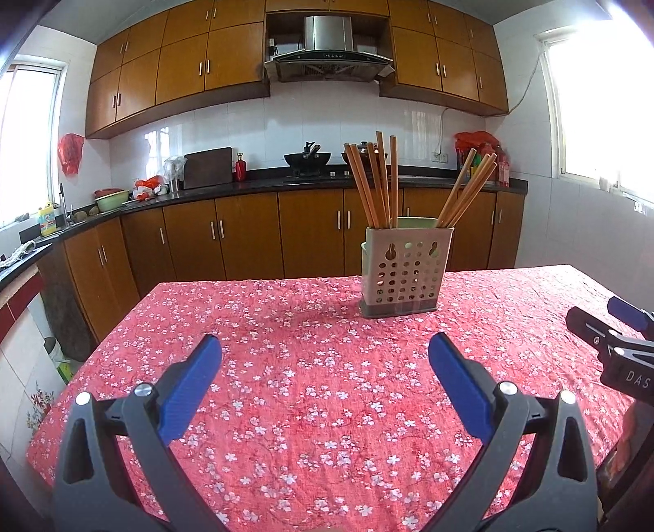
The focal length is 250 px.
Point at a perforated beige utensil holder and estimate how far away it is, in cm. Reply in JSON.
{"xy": [405, 261], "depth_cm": 35.2}
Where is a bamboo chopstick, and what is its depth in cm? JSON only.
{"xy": [444, 215], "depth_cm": 32.1}
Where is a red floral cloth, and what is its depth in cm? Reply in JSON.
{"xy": [325, 418], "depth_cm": 22.0}
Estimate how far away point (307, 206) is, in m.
1.435
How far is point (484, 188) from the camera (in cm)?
146.9
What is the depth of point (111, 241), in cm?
119.9
